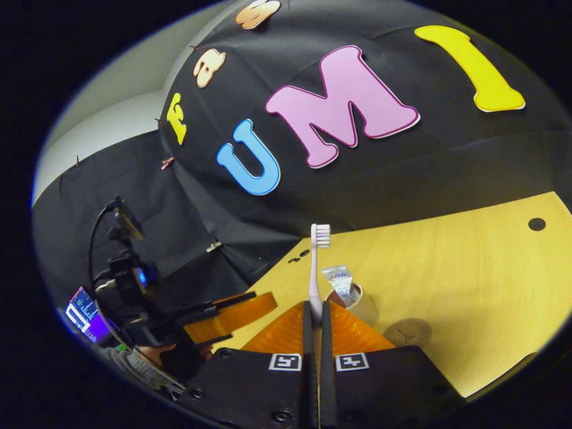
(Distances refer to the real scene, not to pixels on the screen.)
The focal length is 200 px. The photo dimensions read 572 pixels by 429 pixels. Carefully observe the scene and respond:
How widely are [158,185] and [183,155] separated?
245 mm

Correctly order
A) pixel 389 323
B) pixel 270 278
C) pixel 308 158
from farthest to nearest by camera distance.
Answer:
pixel 270 278 > pixel 308 158 > pixel 389 323

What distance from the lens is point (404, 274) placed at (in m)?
0.35

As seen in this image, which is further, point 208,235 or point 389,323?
point 208,235

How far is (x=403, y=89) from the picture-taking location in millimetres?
274

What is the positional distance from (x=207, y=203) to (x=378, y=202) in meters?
0.93

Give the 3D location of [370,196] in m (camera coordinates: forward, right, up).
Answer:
(0.540, 0.253, 0.062)

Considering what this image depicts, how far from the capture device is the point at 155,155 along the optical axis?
3.045 ft

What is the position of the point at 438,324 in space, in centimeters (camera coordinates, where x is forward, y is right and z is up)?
(18.0, 23.0, -19.6)

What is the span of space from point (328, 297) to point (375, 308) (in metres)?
0.10

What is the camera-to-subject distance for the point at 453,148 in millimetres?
293

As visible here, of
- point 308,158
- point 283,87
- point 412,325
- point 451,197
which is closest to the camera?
point 412,325

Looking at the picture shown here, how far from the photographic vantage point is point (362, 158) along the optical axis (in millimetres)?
466

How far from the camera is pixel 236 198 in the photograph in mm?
913

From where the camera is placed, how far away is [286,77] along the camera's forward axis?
15.67 inches

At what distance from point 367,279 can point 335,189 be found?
0.33 m

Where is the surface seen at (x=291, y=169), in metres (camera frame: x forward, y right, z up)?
(0.625, 0.016, 0.170)

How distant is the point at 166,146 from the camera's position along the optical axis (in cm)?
95.0

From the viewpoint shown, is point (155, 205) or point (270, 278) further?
point (155, 205)

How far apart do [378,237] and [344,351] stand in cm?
57.8

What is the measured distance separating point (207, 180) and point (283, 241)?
21.49 inches

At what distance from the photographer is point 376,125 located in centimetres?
37.7

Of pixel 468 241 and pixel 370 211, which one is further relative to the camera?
pixel 370 211
